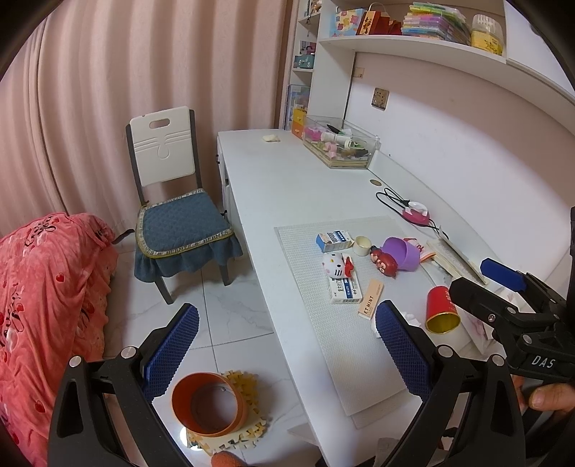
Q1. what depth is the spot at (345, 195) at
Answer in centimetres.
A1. 66.1

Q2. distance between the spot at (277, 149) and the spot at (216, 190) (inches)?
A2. 26.4

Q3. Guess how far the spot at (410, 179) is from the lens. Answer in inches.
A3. 25.8

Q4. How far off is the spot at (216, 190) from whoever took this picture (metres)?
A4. 1.407

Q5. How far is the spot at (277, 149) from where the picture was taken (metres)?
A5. 0.894

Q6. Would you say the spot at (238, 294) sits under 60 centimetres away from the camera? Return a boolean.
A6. False

